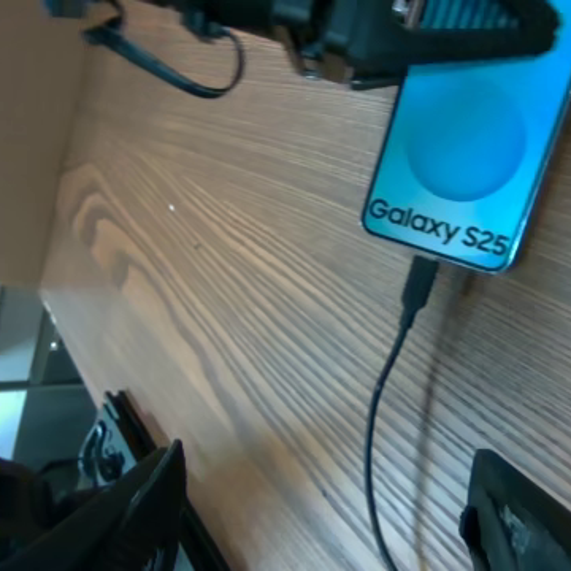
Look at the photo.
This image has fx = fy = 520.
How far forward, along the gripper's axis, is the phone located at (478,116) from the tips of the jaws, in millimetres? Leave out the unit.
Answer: 163
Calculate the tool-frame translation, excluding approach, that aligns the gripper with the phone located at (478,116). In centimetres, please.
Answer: 6.5 to the right; 4.5 up
